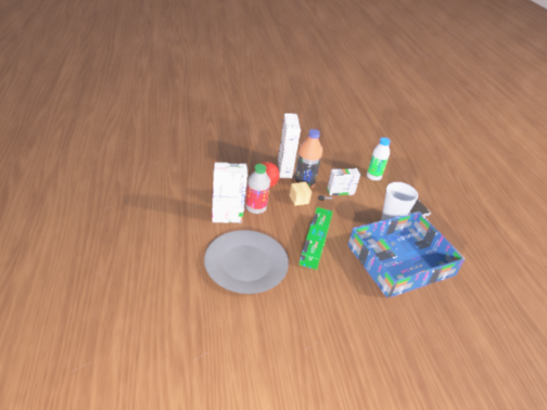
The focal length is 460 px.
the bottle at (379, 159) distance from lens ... 1.4 m
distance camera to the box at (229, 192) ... 1.2 m
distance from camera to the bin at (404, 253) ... 1.2 m
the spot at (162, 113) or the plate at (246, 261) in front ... the plate at (246, 261)
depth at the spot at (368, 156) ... 1.6 m
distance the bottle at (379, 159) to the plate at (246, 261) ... 0.6 m
